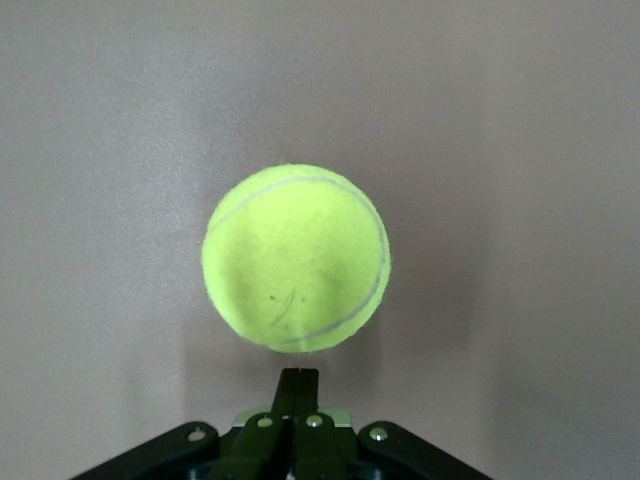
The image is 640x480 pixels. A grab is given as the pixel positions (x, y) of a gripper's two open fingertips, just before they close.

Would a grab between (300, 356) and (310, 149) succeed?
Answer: Yes

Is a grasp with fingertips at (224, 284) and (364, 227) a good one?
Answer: No

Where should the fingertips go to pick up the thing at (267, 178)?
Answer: [[186, 304], [400, 209]]

